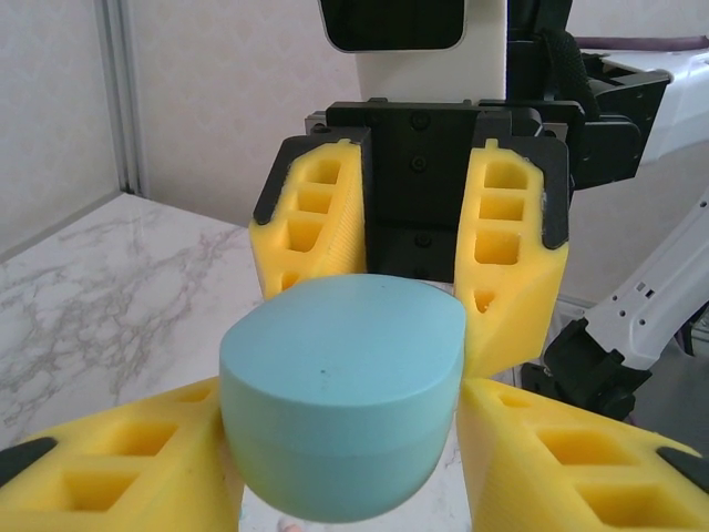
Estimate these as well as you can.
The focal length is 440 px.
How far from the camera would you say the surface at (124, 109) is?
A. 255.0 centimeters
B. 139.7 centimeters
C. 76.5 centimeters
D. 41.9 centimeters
C.
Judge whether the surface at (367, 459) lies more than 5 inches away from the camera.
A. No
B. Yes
A.
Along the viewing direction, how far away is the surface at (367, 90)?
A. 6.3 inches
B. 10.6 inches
A.
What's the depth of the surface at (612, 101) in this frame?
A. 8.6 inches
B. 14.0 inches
A.
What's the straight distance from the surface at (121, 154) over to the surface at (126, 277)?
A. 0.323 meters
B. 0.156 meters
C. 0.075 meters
A.
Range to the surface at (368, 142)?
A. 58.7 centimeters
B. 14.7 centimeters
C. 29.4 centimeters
B.
